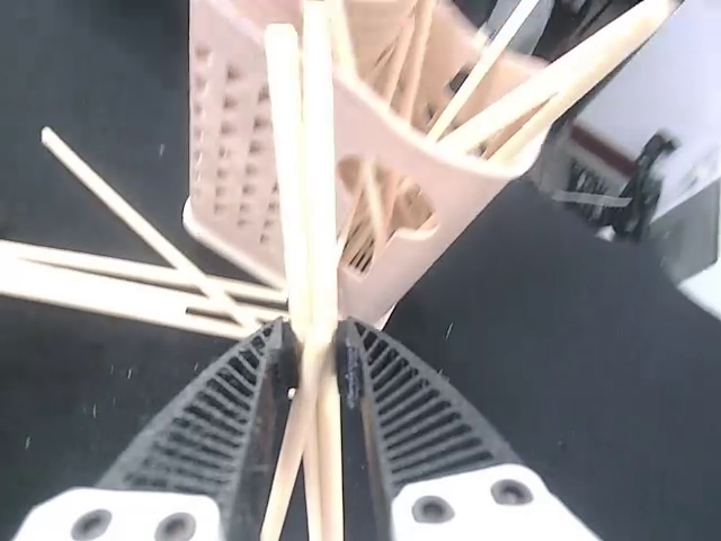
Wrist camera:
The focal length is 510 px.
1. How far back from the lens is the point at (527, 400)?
roughly 12.9 in
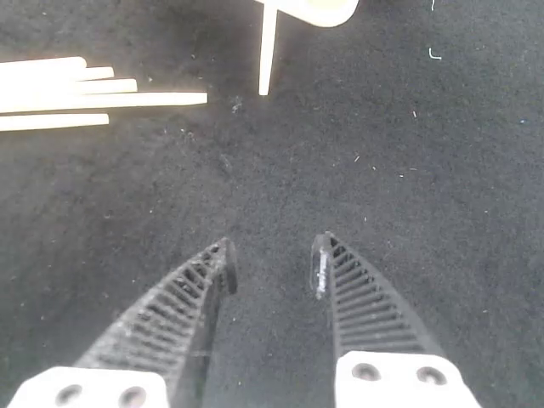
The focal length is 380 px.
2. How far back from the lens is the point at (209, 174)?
roughly 3.9 in
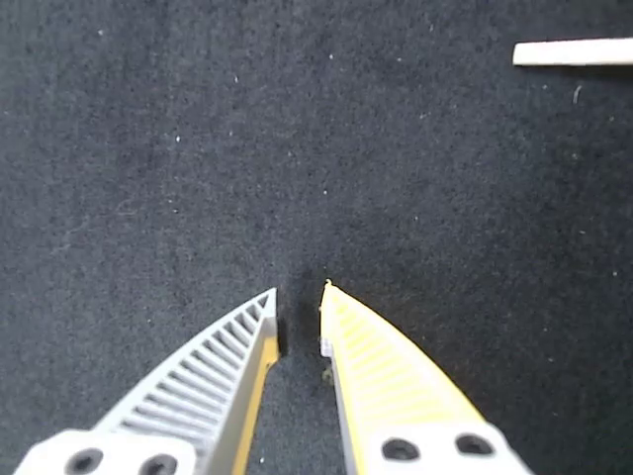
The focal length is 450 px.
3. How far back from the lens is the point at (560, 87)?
roughly 4.4 in
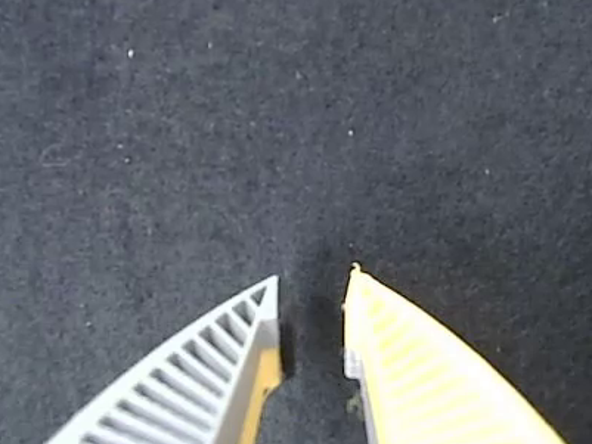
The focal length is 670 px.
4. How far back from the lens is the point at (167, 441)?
roughly 3.4 in
